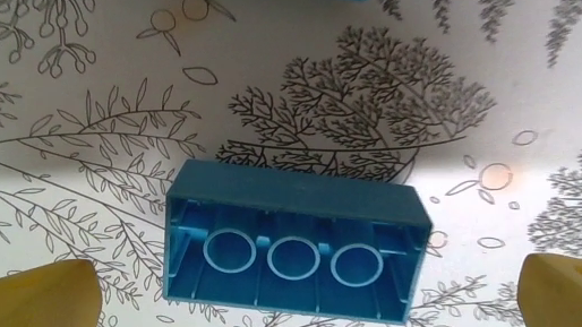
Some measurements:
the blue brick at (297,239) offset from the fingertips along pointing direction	1.5 centimeters
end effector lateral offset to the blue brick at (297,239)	Left by 0.3 centimeters
